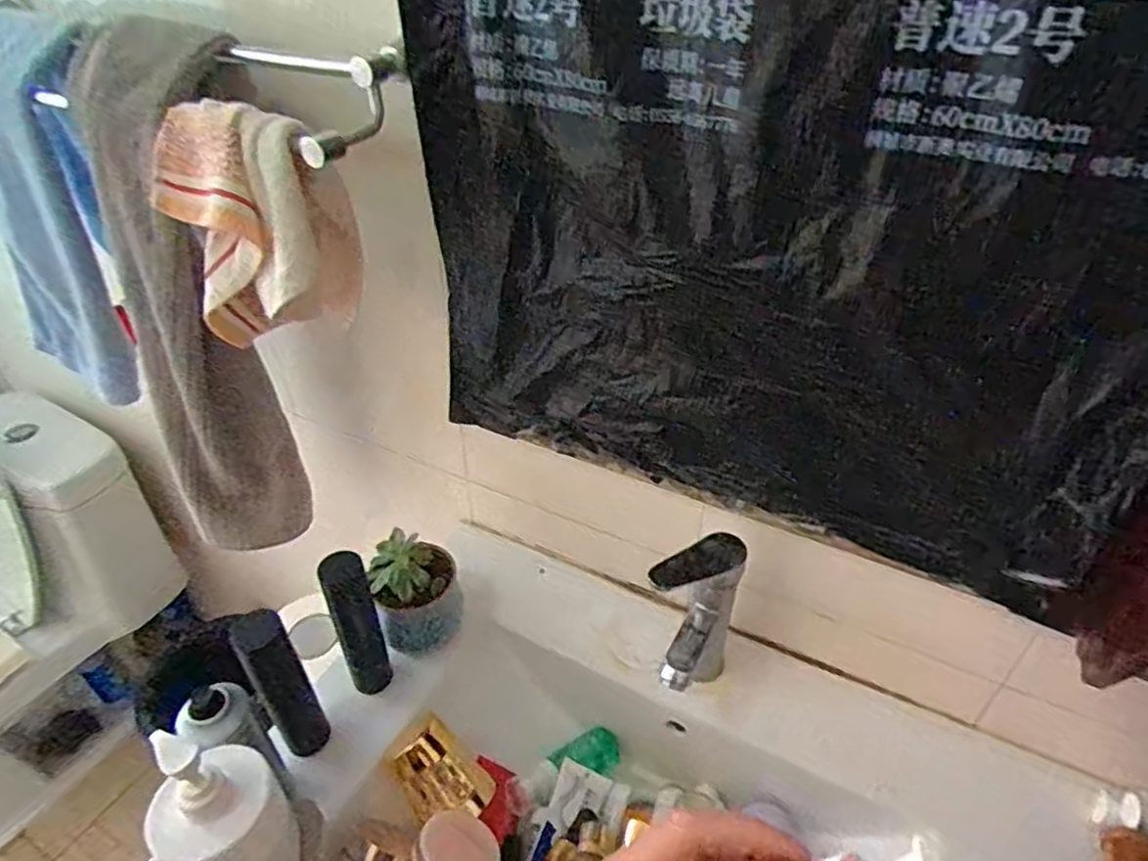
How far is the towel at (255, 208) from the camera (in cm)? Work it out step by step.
Edges: (242, 102), (242, 349)
Physical size ≈ 21.1 cm
Size in the image = 349 - 102 = 247 px
Focal length ≈ 670 px
Distance from the camera = focal length * physical size / size in the image = 670 * 21.1 / 247 = 57.2 cm
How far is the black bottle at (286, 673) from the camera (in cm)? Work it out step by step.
Edges: (247, 613), (316, 753)
Physical size ≈ 14.3 cm
Size in the image = sqrt((316 - 247)^2 + (753 - 613)^2) = 156 px
Distance from the camera = focal length * physical size / size in the image = 670 * 14.3 / 156 = 61.4 cm
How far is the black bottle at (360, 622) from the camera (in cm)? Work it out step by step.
Edges: (333, 552), (376, 694)
Physical size ≈ 14.6 cm
Size in the image = sqrt((376 - 333)^2 + (694 - 552)^2) = 148 px
Distance from the camera = focal length * physical size / size in the image = 670 * 14.6 / 148 = 66.1 cm
